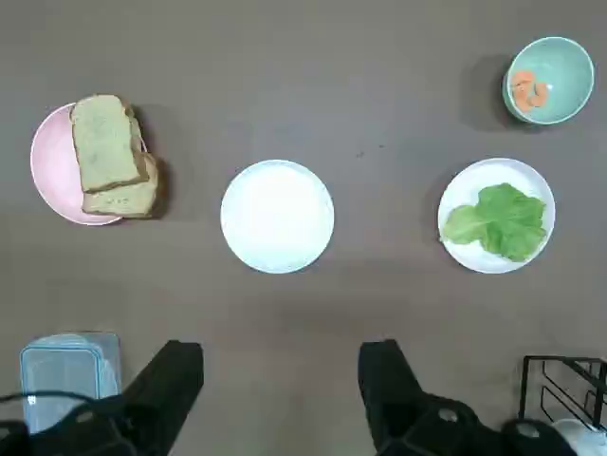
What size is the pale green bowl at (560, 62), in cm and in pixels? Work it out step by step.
Actual span ≈ 12.1 cm
Opposite edges: (519, 52), (578, 111)
Span in the image = √((578 − 519)² + (111 − 52)²) = 83 px
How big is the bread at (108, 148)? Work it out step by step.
Actual span ≈ 13.9 cm
Opposite edges: (99, 95), (115, 186)
Span in the image = √((115 − 99)² + (186 − 95)²) = 92 px
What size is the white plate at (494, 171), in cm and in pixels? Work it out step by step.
Actual span ≈ 18.4 cm
Opposite edges: (438, 216), (555, 216)
Span in the image = 555 − 438 = 117 px
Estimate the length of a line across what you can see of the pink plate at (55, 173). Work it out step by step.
Actual span ≈ 17.7 cm
Opposite edges: (44, 121), (87, 224)
Span in the image = √((87 − 44)² + (224 − 121)²) = 112 px
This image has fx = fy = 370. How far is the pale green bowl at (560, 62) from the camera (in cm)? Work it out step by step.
Depth = focal length × actual span ÷ span in the image = 370 × 12.1 ÷ 83 = 53.9 cm
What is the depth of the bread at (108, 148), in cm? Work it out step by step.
Depth = focal length × actual span ÷ span in the image = 370 × 13.9 ÷ 92 = 55.9 cm
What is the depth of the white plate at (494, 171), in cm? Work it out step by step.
Depth = focal length × actual span ÷ span in the image = 370 × 18.4 ÷ 117 = 58.2 cm
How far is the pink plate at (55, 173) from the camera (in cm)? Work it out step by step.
Depth = focal length × actual span ÷ span in the image = 370 × 17.7 ÷ 112 = 58.5 cm
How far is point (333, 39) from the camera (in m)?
0.574
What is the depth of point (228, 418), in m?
0.665
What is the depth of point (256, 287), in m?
0.632
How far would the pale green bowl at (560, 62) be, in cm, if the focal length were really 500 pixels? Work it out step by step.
Depth = focal length × actual span ÷ span in the image = 500 × 12.1 ÷ 83 = 72.9 cm
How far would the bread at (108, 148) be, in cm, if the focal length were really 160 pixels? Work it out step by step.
Depth = focal length × actual span ÷ span in the image = 160 × 13.9 ÷ 92 = 24.2 cm
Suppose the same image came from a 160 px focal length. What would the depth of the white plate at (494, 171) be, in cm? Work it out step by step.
Depth = focal length × actual span ÷ span in the image = 160 × 18.4 ÷ 117 = 25.2 cm
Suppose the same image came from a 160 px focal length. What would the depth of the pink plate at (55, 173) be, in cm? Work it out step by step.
Depth = focal length × actual span ÷ span in the image = 160 × 17.7 ÷ 112 = 25.3 cm
